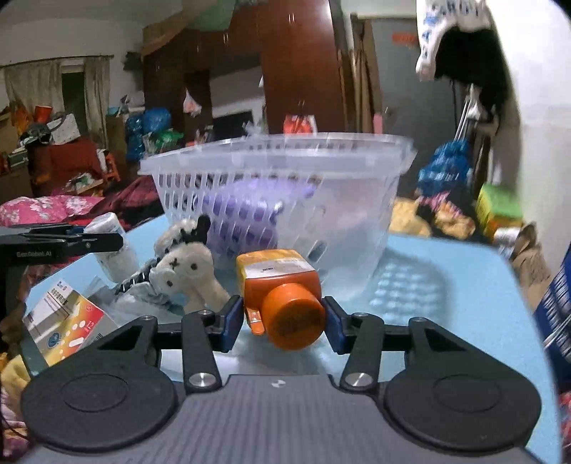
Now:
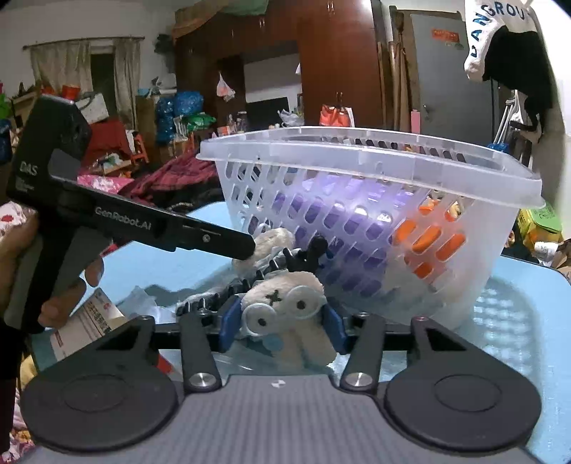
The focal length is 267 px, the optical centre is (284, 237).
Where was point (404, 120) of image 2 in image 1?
[366, 124]
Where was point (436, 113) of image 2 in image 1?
[399, 115]
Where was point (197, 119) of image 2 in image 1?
[166, 135]
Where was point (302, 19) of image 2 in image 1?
[264, 31]
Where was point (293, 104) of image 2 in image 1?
[258, 116]
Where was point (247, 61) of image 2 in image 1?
[213, 76]
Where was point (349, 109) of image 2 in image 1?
[311, 117]
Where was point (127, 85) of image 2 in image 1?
[97, 104]
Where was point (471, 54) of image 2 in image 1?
[422, 54]
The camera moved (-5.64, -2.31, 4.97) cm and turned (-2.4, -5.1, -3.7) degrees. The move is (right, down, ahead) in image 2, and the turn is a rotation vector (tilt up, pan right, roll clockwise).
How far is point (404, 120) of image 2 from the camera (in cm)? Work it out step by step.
In image 1: (366, 124)
Lens distortion: too large to triangulate
Estimated depth ~ 216.9 cm
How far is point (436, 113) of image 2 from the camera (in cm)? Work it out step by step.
In image 1: (399, 115)
Lens distortion: too large to triangulate
Estimated depth ~ 194.9 cm
